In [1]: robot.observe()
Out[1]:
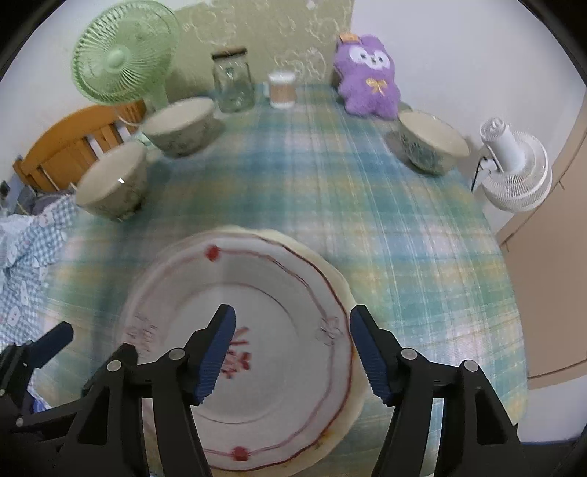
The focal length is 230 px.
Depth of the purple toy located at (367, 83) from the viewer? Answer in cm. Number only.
33.1
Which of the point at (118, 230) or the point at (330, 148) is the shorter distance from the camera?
point at (118, 230)
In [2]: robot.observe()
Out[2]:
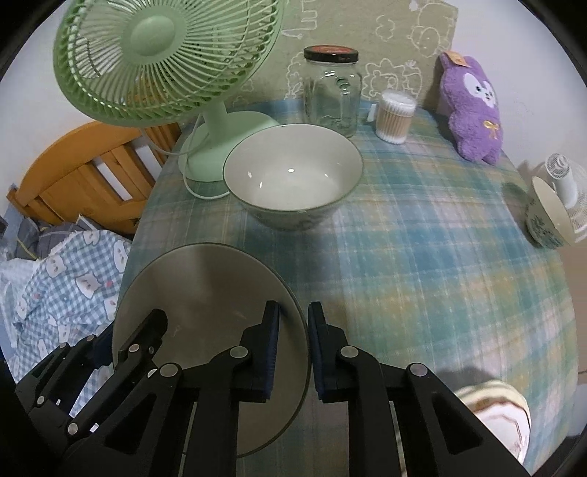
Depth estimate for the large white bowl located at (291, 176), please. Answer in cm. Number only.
23.2
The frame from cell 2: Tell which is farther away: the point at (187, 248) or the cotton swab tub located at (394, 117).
cotton swab tub located at (394, 117)
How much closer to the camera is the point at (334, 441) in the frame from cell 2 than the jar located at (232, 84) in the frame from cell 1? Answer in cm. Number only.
19.9
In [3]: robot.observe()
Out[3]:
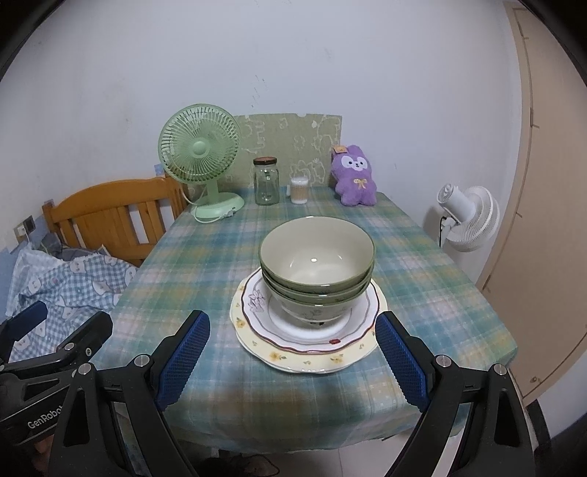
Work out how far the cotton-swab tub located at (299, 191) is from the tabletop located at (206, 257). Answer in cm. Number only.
34.9
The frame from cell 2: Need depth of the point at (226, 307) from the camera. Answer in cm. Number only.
14.5
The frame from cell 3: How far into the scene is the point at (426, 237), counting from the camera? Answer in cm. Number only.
51.2
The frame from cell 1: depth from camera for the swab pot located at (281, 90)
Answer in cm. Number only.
35.7
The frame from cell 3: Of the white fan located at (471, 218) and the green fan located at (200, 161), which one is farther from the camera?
white fan
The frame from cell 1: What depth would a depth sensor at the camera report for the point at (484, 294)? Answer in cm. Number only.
19.5
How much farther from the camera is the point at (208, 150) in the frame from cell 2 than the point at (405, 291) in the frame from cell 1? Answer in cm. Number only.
8.1
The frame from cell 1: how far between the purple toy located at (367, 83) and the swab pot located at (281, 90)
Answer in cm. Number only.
16.8
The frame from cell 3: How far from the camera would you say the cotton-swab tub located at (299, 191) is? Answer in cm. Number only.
66.0
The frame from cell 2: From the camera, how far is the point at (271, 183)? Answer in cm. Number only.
22.7
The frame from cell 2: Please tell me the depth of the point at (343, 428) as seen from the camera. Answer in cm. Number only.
14.2
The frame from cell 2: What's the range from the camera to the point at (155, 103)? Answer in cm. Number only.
14.0
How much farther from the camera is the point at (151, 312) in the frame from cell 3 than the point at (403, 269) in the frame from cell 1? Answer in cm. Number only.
9.8
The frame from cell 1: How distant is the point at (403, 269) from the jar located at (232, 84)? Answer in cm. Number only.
42.4
